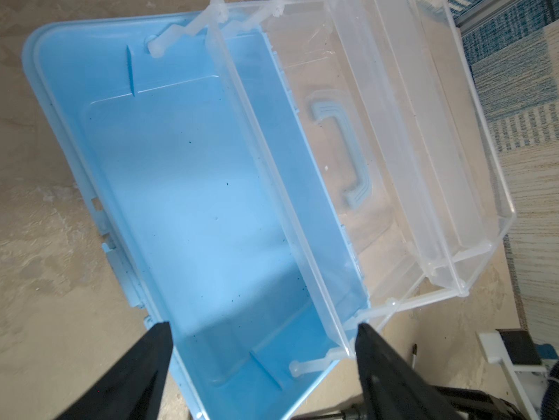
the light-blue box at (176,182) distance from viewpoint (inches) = 8.1
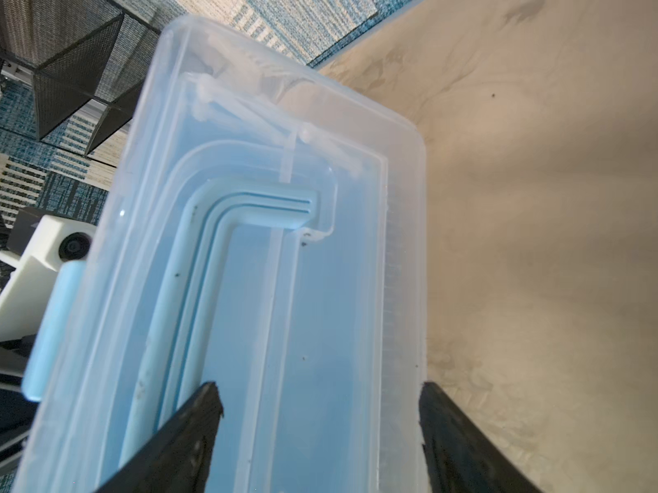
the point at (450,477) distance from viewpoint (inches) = 3.1
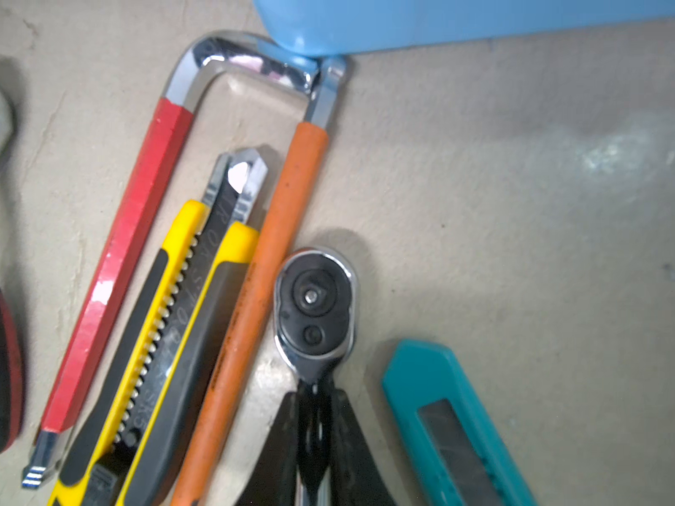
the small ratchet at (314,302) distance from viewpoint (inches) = 3.4
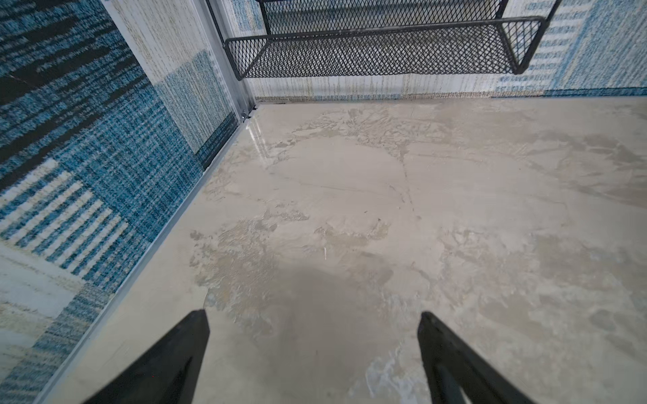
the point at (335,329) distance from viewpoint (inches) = 6.9
